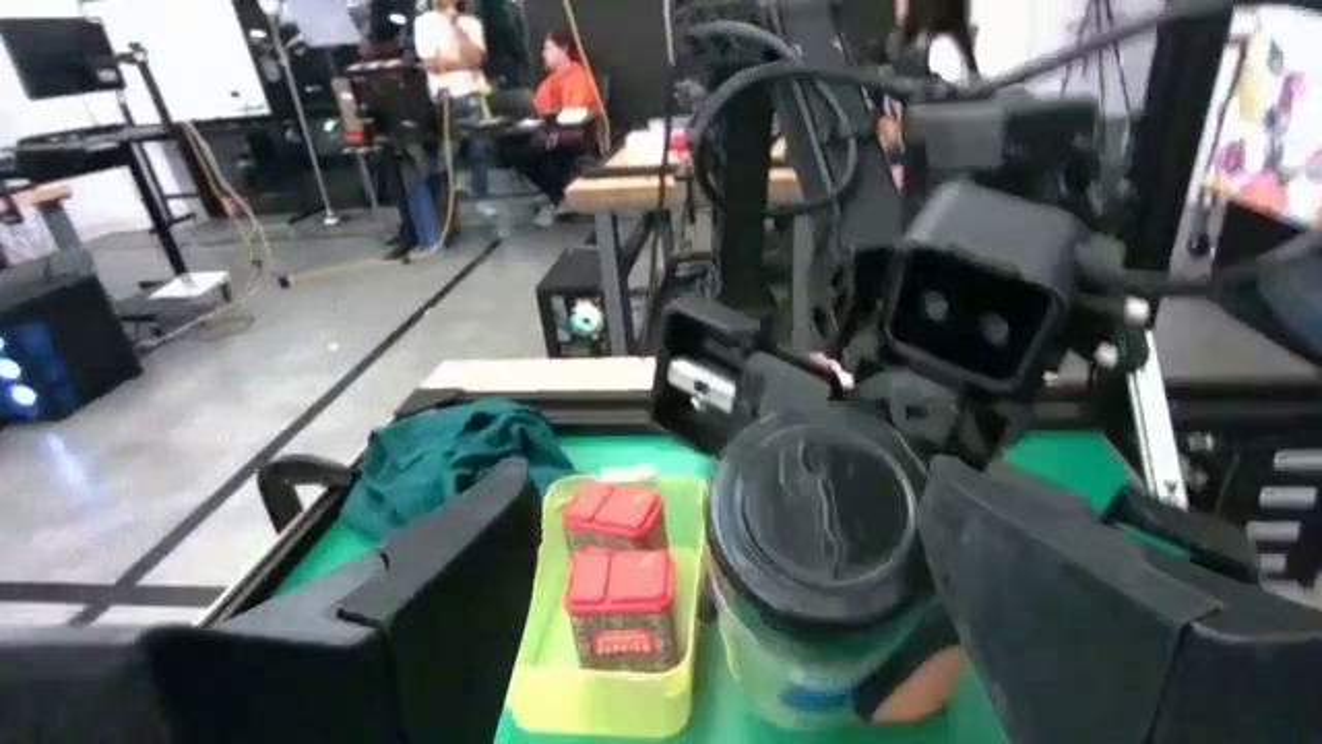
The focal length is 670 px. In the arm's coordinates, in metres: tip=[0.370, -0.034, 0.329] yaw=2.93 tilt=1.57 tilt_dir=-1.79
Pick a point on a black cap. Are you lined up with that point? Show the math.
Black cap: pixel (810, 519)
Where the gripper would land if lowered vertically: (733, 600)
Gap right in the picture ≈ 0.016 m
Gap up in the picture ≈ 0.011 m
Picture right, in the arm's axes = (cos(yaw), sin(yaw)) = (cos(2.93), sin(2.93)) = (-0.978, 0.210)
Picture up, in the arm's axes = (-sin(yaw), cos(yaw)) = (-0.210, -0.978)
Move = gap right × picture right + gap up × picture up = 0.016 × (-0.978, 0.210) + 0.011 × (-0.210, -0.978) = (-0.018, -0.007) m
Goal = tip + move = (0.370, -0.034) + (-0.018, -0.007) = (0.352, -0.041) m
Length of the move = √((-0.018)² + (-0.007)²) = 0.019 m
Lined up (within 0.02 m)? 0.019 < 0.02, so yes
